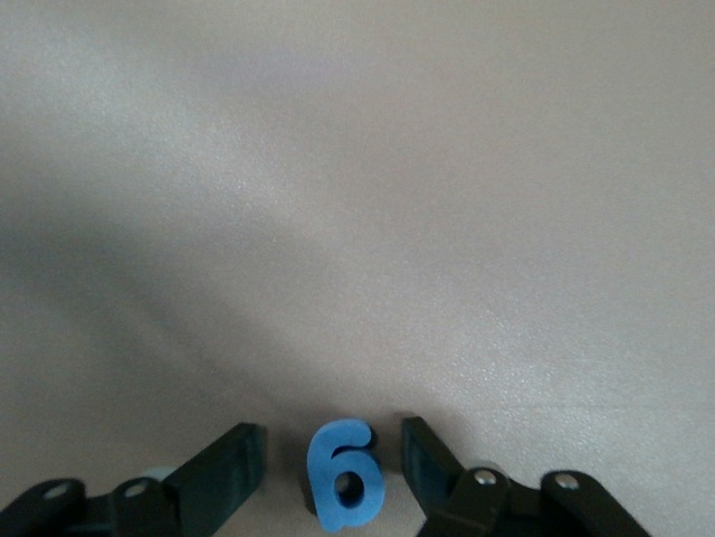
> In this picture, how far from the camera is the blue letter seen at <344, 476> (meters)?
0.147
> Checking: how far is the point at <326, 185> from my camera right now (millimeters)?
160
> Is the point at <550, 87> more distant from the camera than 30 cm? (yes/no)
no
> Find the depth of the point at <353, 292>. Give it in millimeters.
156
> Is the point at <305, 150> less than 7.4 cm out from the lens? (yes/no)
no
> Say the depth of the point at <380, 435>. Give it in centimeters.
15.1
